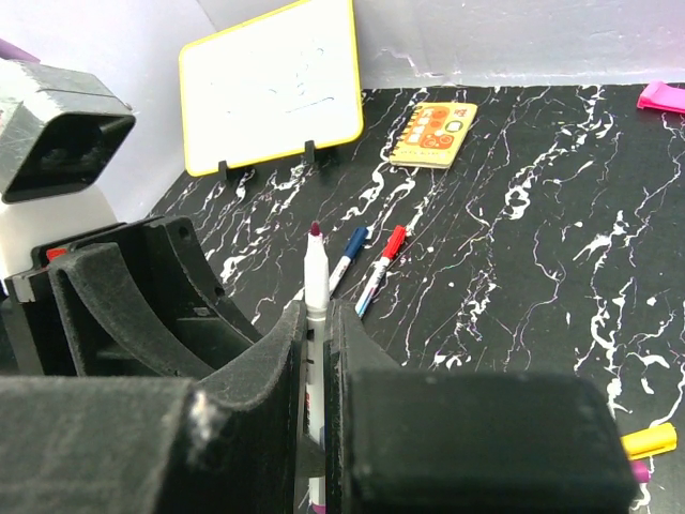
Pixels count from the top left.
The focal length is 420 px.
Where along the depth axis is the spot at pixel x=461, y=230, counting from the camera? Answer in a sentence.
The distance from the camera to the spot at pixel x=461, y=230 is 426 mm.

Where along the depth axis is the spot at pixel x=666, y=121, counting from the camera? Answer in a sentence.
The distance from the camera to the spot at pixel x=666, y=121 is 401 mm.

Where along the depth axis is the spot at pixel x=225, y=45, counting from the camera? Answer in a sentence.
The distance from the camera to the spot at pixel x=225, y=45 is 631 mm.

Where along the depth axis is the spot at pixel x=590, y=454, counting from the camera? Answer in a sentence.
The distance from the camera to the spot at pixel x=590, y=454 is 30 mm.

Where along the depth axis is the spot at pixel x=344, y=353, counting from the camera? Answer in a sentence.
The distance from the camera to the spot at pixel x=344, y=353 is 93 mm.

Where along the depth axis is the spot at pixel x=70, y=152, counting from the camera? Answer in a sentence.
The distance from the camera to the spot at pixel x=70, y=152 is 149 mm.

